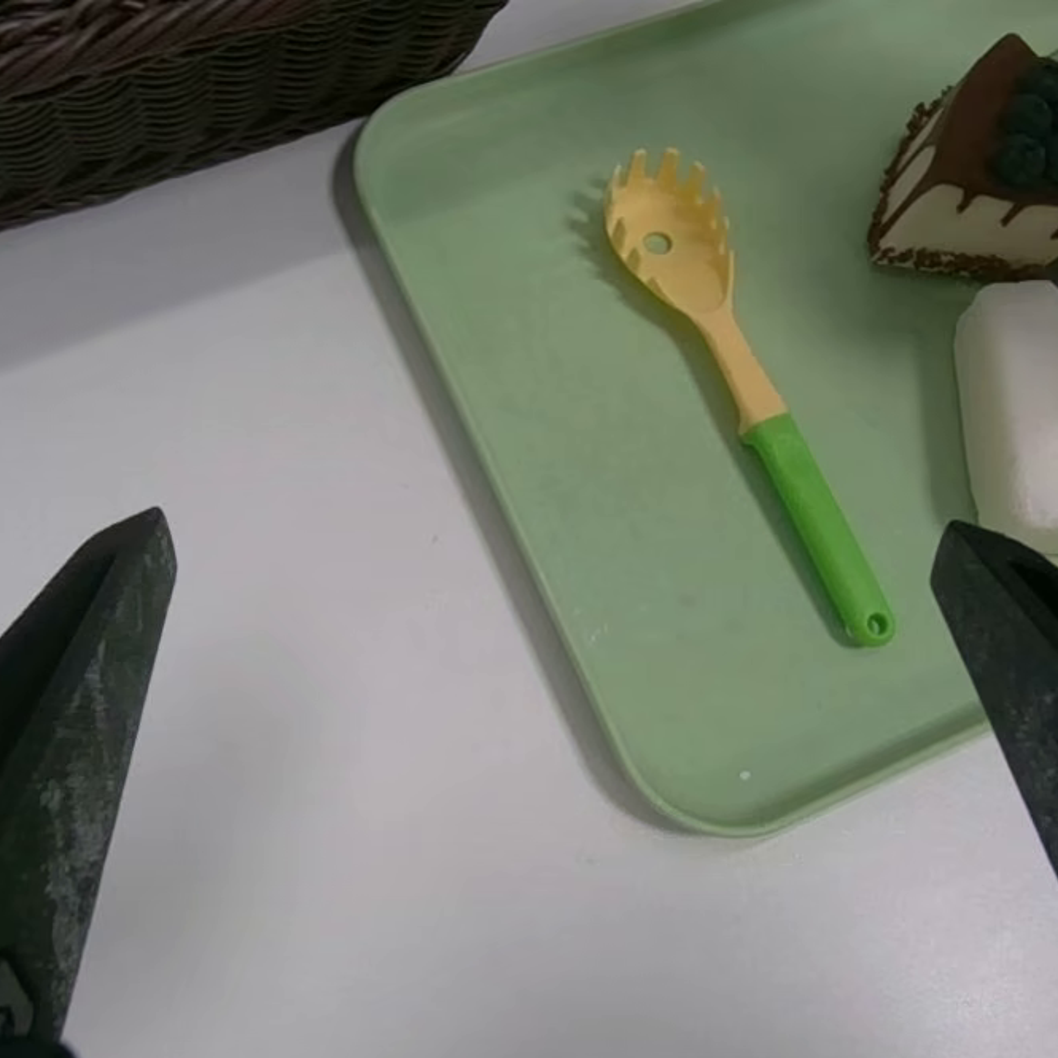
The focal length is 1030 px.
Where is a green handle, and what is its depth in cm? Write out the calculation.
Location: (772, 435)
Edges: (764, 422), (883, 643)
Size in the image = √((883 − 764)² + (643 − 422)²) = 251 px
Actual size ≈ 7.5 cm
Depth = focal length × actual size ÷ size in the image = 1030 × 7.5 ÷ 251 = 30.8 cm
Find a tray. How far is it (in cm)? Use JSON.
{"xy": [766, 718], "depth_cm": 30.2}
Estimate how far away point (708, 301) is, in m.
0.328
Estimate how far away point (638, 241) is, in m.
0.333
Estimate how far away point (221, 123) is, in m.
0.325
